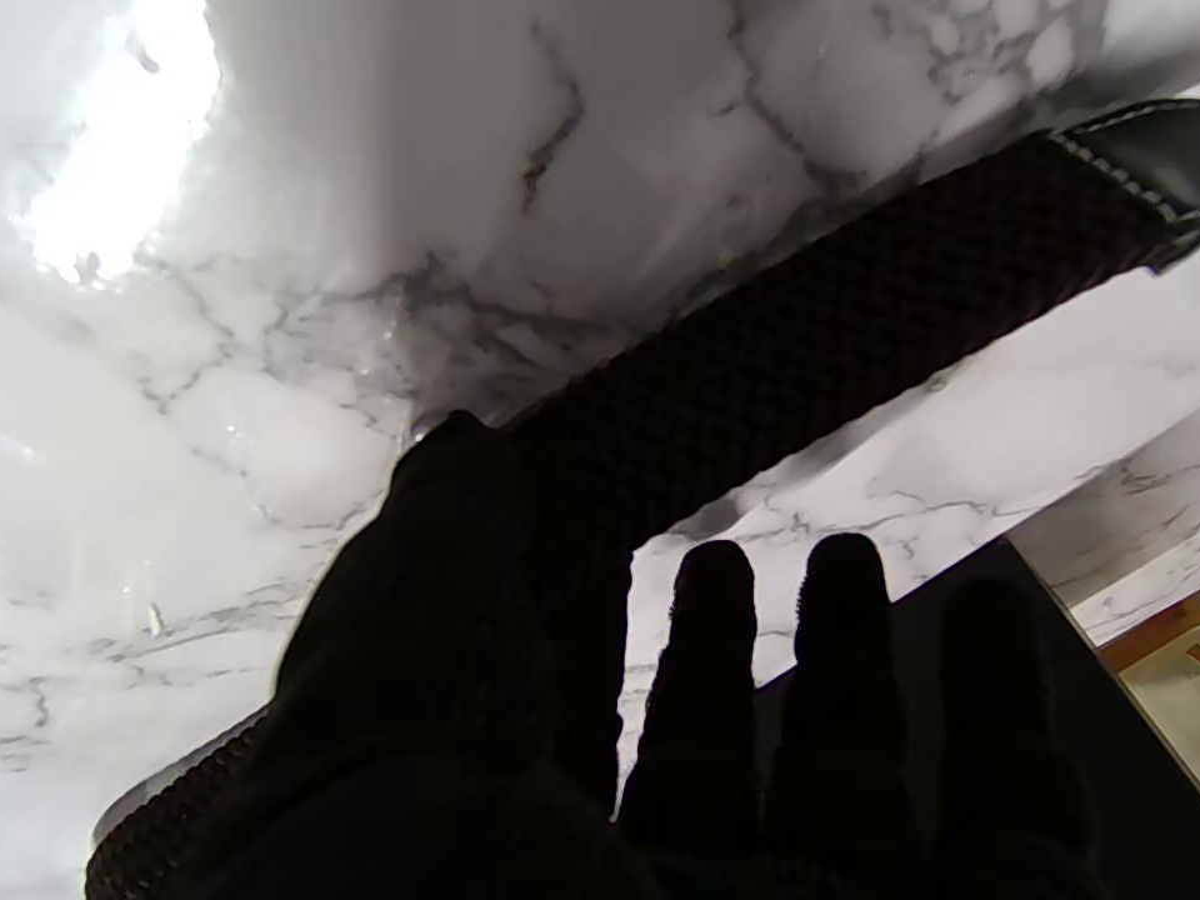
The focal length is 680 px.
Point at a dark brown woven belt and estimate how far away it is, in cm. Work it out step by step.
Location: (1104, 195)
Edge pixels: (860, 217), (939, 369)
Apparent span = sqrt((939 - 860)^2 + (369 - 217)^2) = 171 px
Actual span: about 2.7 cm
Depth = focal length * actual span / apparent span = 680 * 2.7 / 171 = 10.7 cm
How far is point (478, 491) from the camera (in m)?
0.080
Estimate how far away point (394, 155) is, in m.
0.082
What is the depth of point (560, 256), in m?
0.100
